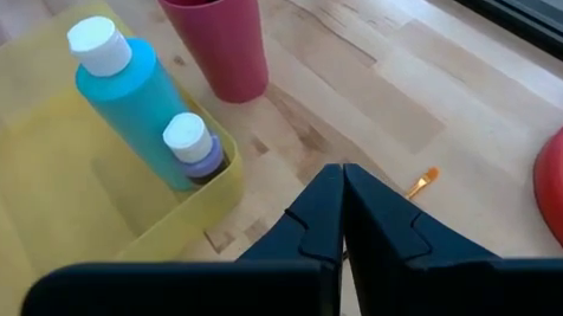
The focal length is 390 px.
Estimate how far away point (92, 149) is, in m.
0.361
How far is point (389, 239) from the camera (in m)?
0.067
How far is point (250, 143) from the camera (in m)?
0.352
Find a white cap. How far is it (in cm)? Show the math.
Pixel: (99, 49)
Edges: (81, 22), (118, 72)
Size in the image = √((118 - 81)² + (72 - 22)²) = 62 px
True size ≈ 3.3 cm
Distance = focal length · true size / size in the image = 390 · 3.3 / 62 = 20.8 cm
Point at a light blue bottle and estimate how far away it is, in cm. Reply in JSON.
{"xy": [123, 83], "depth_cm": 21.9}
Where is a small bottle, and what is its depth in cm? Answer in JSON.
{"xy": [194, 144], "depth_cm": 24.1}
